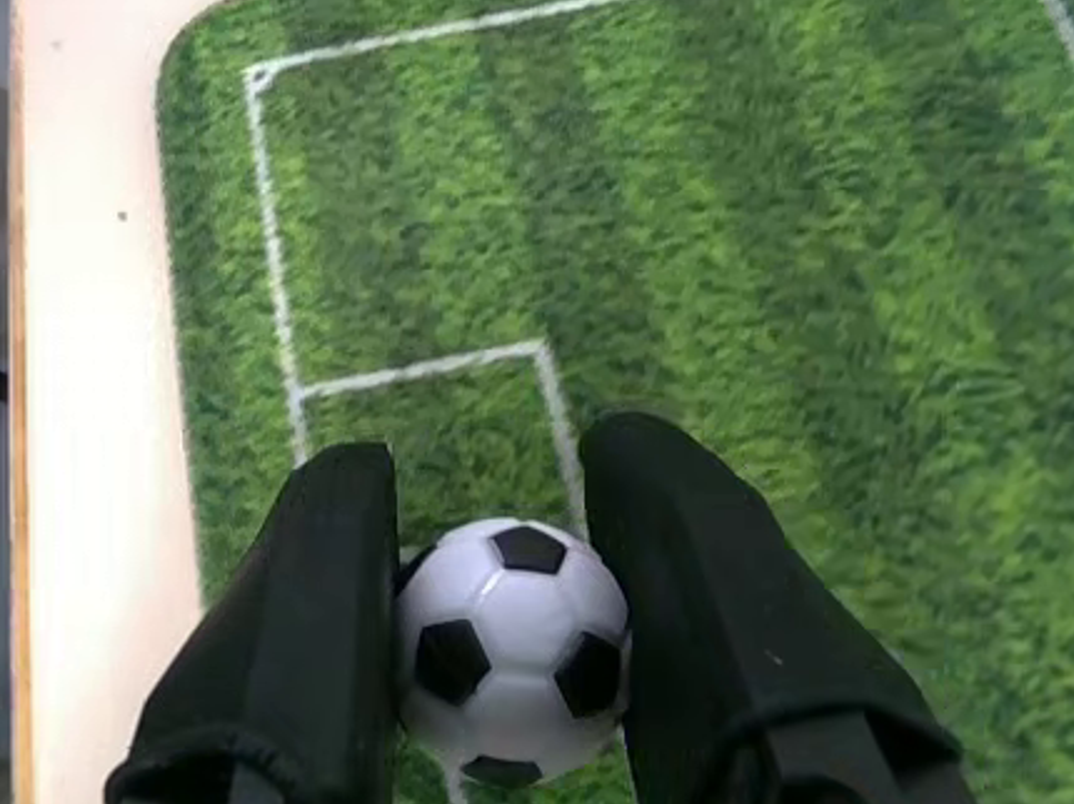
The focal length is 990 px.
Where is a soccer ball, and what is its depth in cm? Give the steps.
Pixel: (510, 607)
Edges: (512, 520), (512, 785)
Span in the image = 785 - 520 = 265 px
True span ≈ 2.2 cm
Depth = focal length × true span / span in the image = 990 × 2.2 / 265 = 8.2 cm
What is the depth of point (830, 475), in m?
0.117
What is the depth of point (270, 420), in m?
0.124
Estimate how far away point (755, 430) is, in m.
0.120
